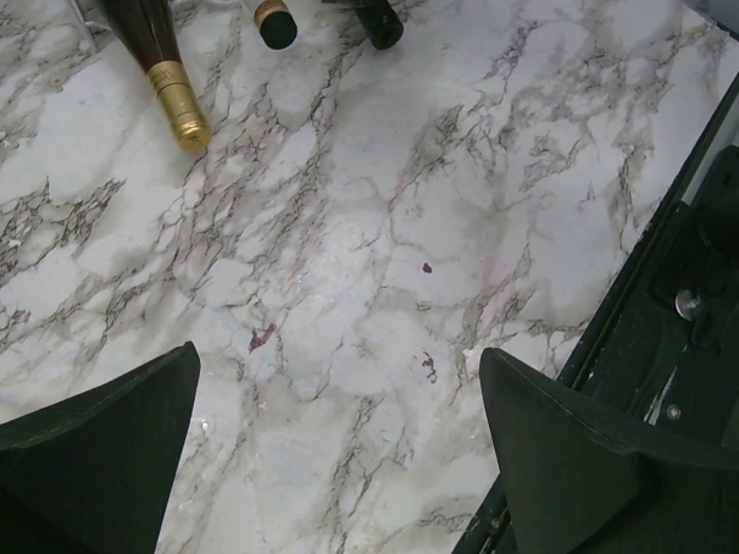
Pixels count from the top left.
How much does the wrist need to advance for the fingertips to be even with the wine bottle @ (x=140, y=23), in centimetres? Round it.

32 cm from the fingertips.

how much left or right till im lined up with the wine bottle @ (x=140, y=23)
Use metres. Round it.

Best guess: 0.16 m left.

